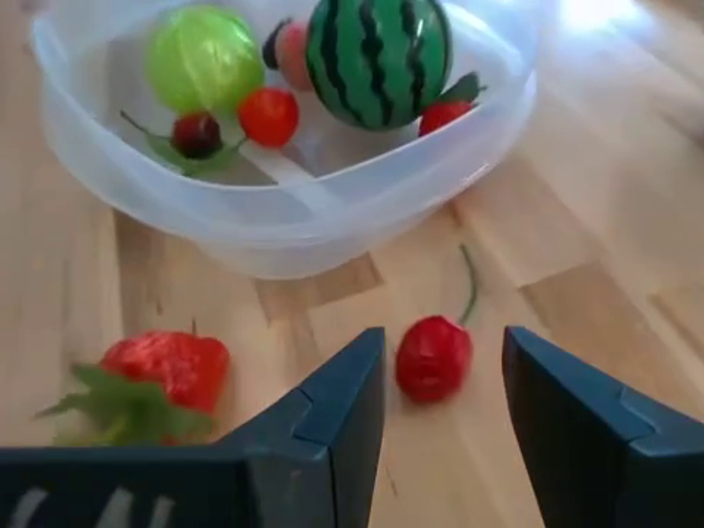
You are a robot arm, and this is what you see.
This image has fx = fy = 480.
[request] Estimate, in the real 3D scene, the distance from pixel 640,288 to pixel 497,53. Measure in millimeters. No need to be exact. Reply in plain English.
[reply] The direct distance between pixel 640,288 and pixel 497,53 works out to 109 millimetres.
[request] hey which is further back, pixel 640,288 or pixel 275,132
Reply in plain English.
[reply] Comparing how far pixel 640,288 and pixel 275,132 are from the camera, the farther is pixel 275,132.
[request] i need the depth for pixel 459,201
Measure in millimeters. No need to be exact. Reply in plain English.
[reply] The depth of pixel 459,201 is 198 millimetres.
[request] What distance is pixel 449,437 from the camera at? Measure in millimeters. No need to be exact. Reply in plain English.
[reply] The camera sees pixel 449,437 at a depth of 136 millimetres.
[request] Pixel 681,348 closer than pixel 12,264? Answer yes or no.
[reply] Yes
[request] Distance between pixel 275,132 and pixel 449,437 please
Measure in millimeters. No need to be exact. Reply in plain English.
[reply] The real-world distance between pixel 275,132 and pixel 449,437 is approximately 134 millimetres.
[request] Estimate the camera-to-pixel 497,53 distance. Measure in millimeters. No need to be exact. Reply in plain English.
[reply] The estimated depth of pixel 497,53 from the camera is 189 millimetres.
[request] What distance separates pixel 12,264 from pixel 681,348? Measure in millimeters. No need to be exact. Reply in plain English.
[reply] Taking depth into account, pixel 12,264 and pixel 681,348 are 237 millimetres apart.
